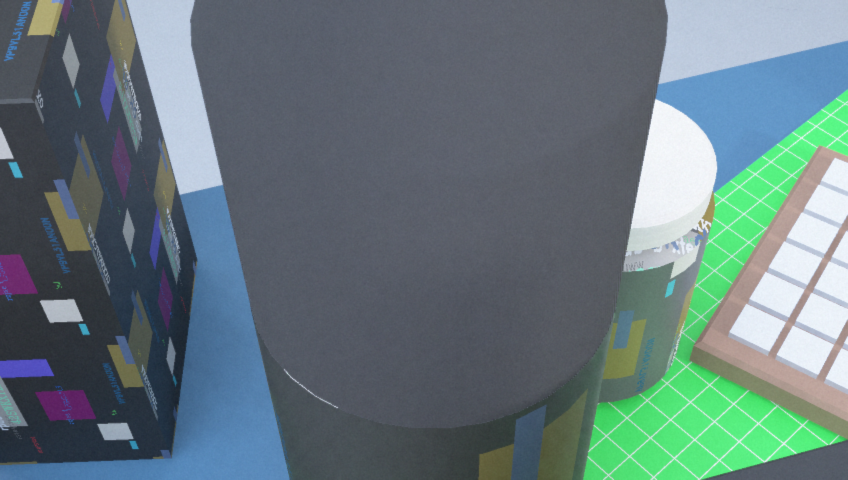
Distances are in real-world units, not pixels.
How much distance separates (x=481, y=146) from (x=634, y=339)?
8.77 inches

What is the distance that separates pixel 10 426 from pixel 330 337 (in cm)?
21.5

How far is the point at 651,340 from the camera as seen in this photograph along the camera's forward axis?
0.386 meters

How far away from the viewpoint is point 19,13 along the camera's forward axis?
0.962ft

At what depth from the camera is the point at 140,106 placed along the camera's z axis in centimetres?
37.8

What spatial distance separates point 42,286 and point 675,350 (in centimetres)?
22.7

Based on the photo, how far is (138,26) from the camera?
5.863 ft

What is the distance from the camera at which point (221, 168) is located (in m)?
0.211

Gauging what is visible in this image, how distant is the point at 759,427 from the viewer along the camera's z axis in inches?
16.13

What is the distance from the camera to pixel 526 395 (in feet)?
0.765

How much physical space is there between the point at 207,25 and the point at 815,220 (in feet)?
1.085

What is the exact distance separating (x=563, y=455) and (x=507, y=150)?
11.7cm

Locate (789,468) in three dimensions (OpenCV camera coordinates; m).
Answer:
(0.071, 0.044, 0.213)

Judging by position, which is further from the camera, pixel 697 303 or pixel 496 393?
pixel 697 303

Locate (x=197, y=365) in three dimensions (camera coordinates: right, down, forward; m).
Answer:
(-0.089, 0.050, 0.433)

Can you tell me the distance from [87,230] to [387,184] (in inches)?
6.34

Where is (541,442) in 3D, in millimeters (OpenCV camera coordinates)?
(27, 47, 253)

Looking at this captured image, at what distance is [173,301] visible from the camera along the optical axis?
0.418 metres

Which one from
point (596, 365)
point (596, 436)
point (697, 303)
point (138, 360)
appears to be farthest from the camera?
point (697, 303)

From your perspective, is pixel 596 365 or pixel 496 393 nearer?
pixel 496 393

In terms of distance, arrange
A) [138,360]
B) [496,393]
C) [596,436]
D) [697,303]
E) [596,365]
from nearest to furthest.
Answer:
[496,393] → [596,365] → [138,360] → [596,436] → [697,303]

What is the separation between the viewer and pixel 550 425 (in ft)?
0.821

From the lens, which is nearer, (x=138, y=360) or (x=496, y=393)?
(x=496, y=393)
